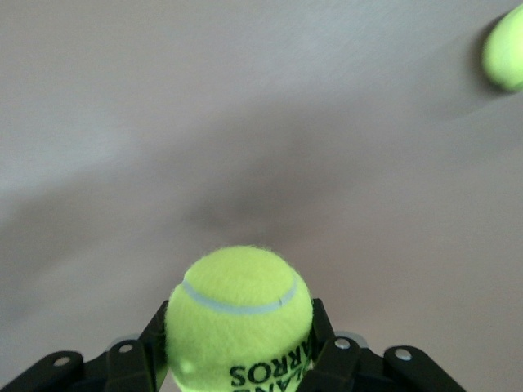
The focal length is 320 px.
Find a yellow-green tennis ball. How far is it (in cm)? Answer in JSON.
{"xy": [503, 44], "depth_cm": 23.6}
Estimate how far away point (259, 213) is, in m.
0.350
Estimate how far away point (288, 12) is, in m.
0.279
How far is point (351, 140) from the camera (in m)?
0.312
